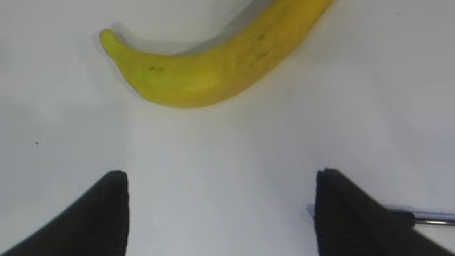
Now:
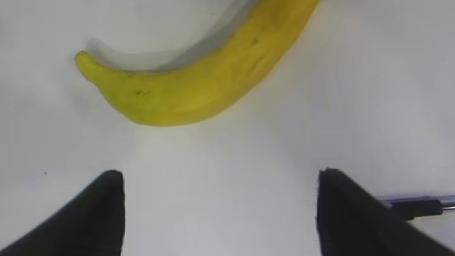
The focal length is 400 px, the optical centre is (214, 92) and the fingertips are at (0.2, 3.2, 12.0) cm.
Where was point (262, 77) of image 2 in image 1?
[264, 72]
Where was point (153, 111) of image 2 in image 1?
[163, 87]
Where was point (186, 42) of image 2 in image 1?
[199, 37]
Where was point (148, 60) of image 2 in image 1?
[164, 48]
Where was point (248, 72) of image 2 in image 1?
[252, 64]
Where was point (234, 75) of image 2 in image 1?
[240, 65]
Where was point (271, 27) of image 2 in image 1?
[277, 27]
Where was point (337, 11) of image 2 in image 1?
[337, 28]
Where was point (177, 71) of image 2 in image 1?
[189, 56]
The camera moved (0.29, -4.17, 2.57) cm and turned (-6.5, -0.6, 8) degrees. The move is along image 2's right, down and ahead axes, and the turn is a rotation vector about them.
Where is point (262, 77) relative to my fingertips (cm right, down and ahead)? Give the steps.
Same point in image 1: (264, 72)
Lens distortion: small
Without the rotation = (264, 72) rotated by (6.5, 0.6, -8) degrees = (262, 19)
Shift in y = 19 - 77 = -58 px
Pixels from centre = 19 - 92 = -73 px
Depth = (focal length * move down - pixels from centre * move ahead) / shift = (400 * (-4.17) - (-73) * 2.57) / (-58) = (-1668 - (-187.61)) / (-58) = -1480.39 / (-58) = 25.5 cm
Right of the camera = (x - centre x) * depth / focal length = (262 - 214) * 25.5 / 400 = 3.1 cm
Down from the camera = (y - centre y) * depth / focal length = (77 - 92) * 25.5 / 400 = -1.0 cm
From the fingertips = (right, down, depth) - fingertips = (3.1, -1.0, 25.5) - (0.2, 3.2, 12.0) = (2.9, -4.2, 13.5) cm
Between the fingers? no
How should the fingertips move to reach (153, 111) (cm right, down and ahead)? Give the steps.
Same point in image 1: (163, 87)
Lens distortion: small
Without the rotation = (163, 87) rotated by (6.5, 0.6, -8) degrees = (164, 48)
Shift in y = 48 - 111 = -63 px
Pixels from centre = 48 - 92 = -44 px
Depth = (focal length * move down - pixels from centre * move ahead) / shift = (400 * (-4.17) - (-44) * 2.57) / (-63) = (-1668 - (-113.08)) / (-63) = -1554.92 / (-63) = 24.7 cm
Right of the camera = (x - centre x) * depth / focal length = (153 - 214) * 24.7 / 400 = -3.8 cm
Down from the camera = (y - centre y) * depth / focal length = (111 - 92) * 24.7 / 400 = 1.2 cm
From the fingertips = (right, down, depth) - fingertips = (-3.8, 1.2, 24.7) - (0.2, 3.2, 12.0) = (-4.0, -2.0, 12.7) cm
Between the fingers? no
